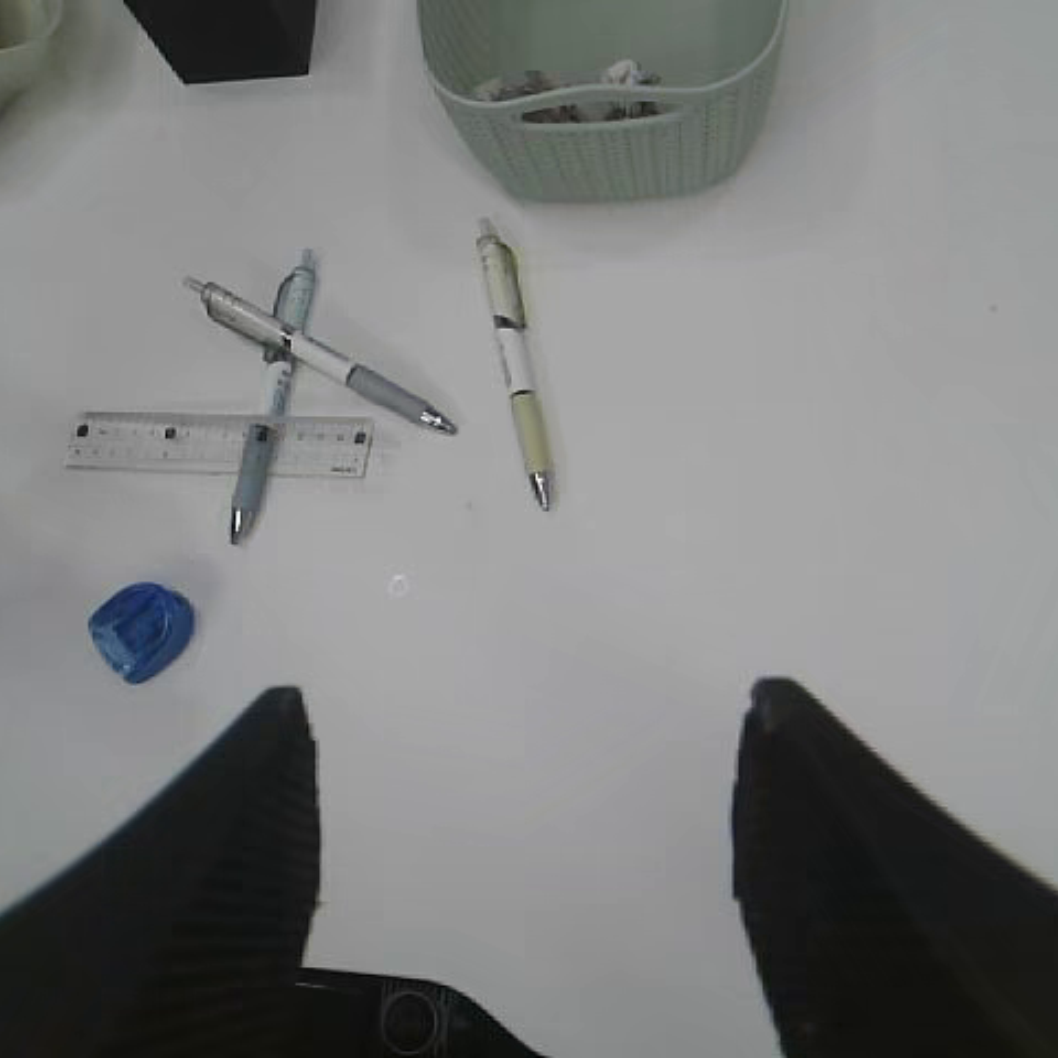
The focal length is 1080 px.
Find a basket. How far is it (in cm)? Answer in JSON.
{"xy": [713, 49], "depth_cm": 52.9}
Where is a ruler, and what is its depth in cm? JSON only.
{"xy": [168, 441], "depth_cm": 52.1}
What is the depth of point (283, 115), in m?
0.569
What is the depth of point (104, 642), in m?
0.478
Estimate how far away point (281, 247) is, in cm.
54.5
